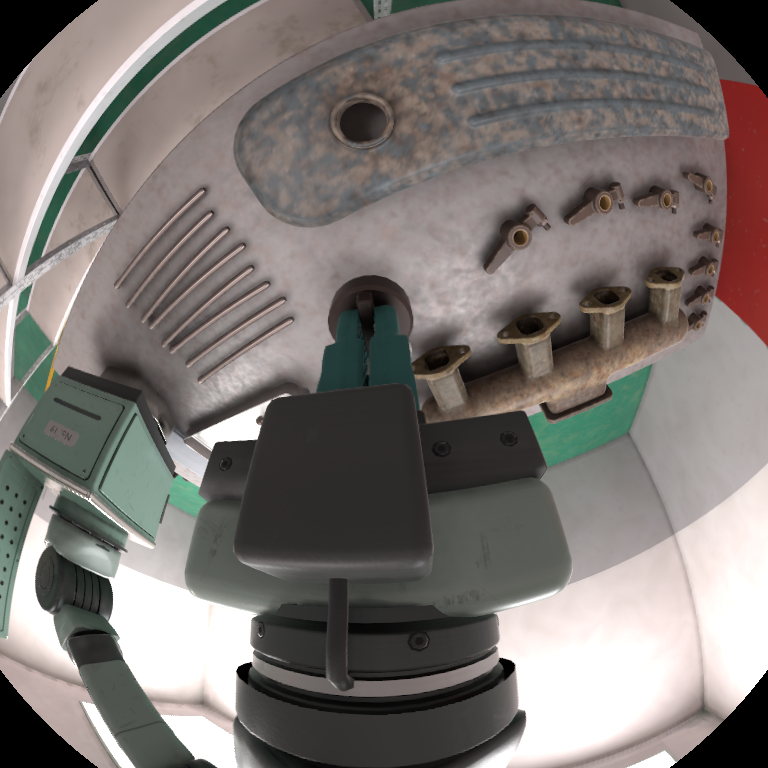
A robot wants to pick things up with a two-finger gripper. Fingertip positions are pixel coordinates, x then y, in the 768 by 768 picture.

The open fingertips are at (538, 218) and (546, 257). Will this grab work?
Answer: No

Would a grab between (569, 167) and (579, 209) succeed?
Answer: No

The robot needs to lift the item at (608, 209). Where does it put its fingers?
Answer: [[586, 179], [593, 219]]

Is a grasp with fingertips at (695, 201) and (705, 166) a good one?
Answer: Yes

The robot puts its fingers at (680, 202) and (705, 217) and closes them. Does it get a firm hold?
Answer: No

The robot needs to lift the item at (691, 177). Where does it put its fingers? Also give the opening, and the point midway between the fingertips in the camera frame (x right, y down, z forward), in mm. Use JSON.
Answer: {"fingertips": [[690, 190], [696, 163]], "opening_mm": 45, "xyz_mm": [418, -279, 145]}

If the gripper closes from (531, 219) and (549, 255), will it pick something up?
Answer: No

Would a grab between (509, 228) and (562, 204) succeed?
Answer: No

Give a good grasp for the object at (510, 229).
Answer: [[495, 217], [519, 252]]

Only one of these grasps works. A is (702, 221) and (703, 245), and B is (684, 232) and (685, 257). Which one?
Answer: A

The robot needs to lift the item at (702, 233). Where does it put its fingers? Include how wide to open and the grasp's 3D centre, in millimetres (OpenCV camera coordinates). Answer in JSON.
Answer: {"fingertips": [[702, 251], [703, 213]], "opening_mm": 68, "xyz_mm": [486, -230, 195]}

